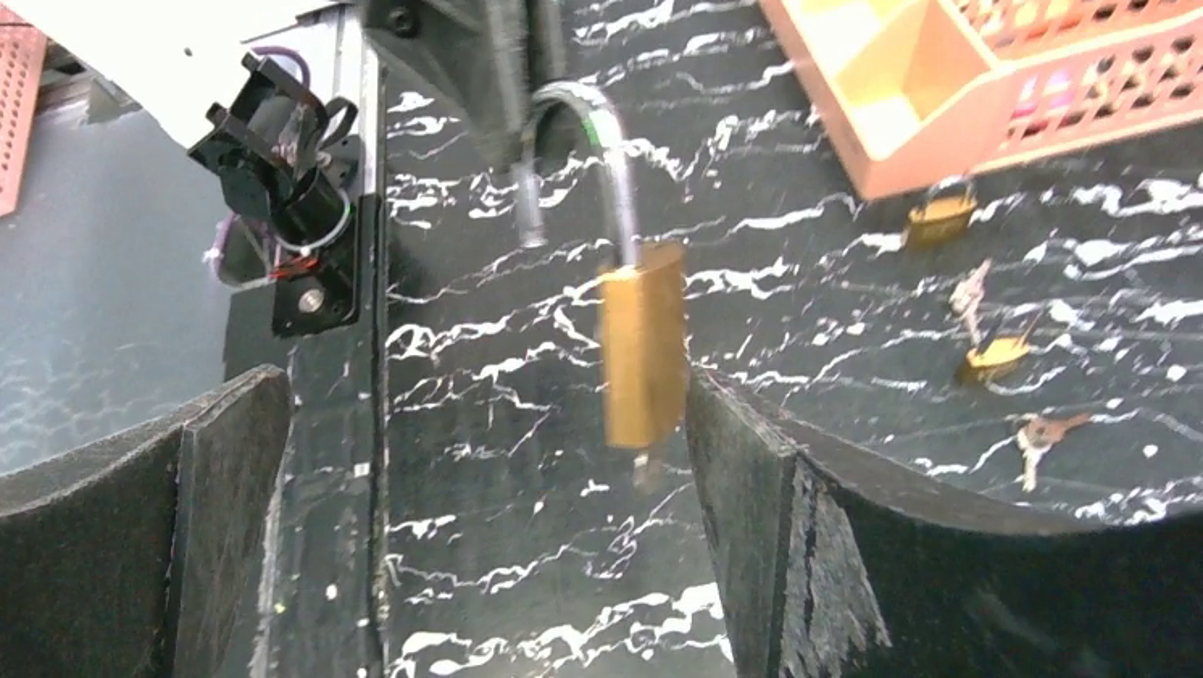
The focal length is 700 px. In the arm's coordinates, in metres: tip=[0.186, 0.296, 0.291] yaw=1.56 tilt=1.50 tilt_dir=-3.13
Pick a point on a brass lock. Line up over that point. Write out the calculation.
Brass lock: pixel (645, 359)
Going straight down, the gripper lands at: (629, 626)
Error right in the image ≈ 0.035 m
Error up in the image ≈ 0.003 m
Image right, in the arm's axes = (cos(yaw), sin(yaw)) = (cos(1.56), sin(1.56)) = (0.011, 1.000)
Image up, in the arm's axes = (-sin(yaw), cos(yaw)) = (-1.000, 0.011)
Move = error right × image right + error up × image up = 0.035 × (0.011, 1.000) + 0.003 × (-1.000, 0.011) = (-0.003, 0.035) m
New position = tip + move = (0.186, 0.296) + (-0.003, 0.035) = (0.183, 0.331) m
Distance to move = √((-0.003)² + 0.035²) = 0.035 m
Already lined up (within 0.02 m)? 0.035 ≥ 0.02, so no
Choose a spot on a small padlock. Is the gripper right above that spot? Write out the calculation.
Small padlock: pixel (939, 218)
Going straight down, the gripper lands at: (629, 626)
Error right in the image ≈ 0.210 m
Error up in the image ≈ 0.202 m
Image right, in the arm's axes = (cos(yaw), sin(yaw)) = (cos(1.56), sin(1.56)) = (0.011, 1.000)
Image up, in the arm's axes = (-sin(yaw), cos(yaw)) = (-1.000, 0.011)
Move = error right × image right + error up × image up = 0.210 × (0.011, 1.000) + 0.202 × (-1.000, 0.011) = (-0.200, 0.212) m
New position = tip + move = (0.186, 0.296) + (-0.200, 0.212) = (-0.014, 0.508) m
Distance to move = √((-0.200)² + 0.212²) = 0.291 m
Lined up (within 0.02 m)? 0.291 ≥ 0.02, so no
